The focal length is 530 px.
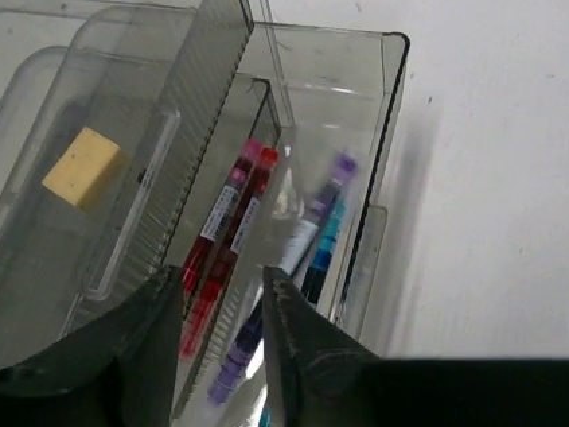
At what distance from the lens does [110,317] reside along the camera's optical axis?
3.96 inches

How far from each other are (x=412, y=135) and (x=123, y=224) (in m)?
0.22

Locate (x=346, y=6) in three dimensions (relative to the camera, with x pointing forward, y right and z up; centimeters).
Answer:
(38.7, 4.4, 15.0)

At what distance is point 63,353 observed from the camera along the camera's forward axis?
3.21 inches

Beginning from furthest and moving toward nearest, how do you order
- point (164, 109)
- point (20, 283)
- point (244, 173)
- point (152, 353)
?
point (244, 173) → point (20, 283) → point (164, 109) → point (152, 353)

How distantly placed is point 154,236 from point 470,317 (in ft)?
0.62

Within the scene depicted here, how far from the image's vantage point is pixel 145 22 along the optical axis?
259 millimetres

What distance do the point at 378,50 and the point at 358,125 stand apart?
9.5cm

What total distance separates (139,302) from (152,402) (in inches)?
0.89

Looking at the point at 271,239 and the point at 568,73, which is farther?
the point at 568,73

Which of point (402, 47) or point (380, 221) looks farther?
point (380, 221)

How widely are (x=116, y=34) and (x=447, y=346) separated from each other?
24.2 cm

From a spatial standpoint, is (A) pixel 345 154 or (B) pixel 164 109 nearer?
(B) pixel 164 109

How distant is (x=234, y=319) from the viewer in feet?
0.90

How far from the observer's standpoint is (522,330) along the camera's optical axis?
29.2cm

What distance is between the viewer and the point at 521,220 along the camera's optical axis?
1.029 ft

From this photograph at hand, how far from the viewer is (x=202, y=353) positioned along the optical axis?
0.25 meters

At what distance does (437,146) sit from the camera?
1.108 ft

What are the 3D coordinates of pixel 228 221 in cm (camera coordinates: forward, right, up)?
(26.3, -2.8, -0.4)

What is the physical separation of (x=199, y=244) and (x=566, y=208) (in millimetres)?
210

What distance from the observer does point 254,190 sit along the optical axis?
0.27 m

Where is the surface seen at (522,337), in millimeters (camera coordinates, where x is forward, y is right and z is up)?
(291, 127, -66)

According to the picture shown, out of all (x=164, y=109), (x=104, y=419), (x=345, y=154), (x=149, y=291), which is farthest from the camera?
(x=345, y=154)
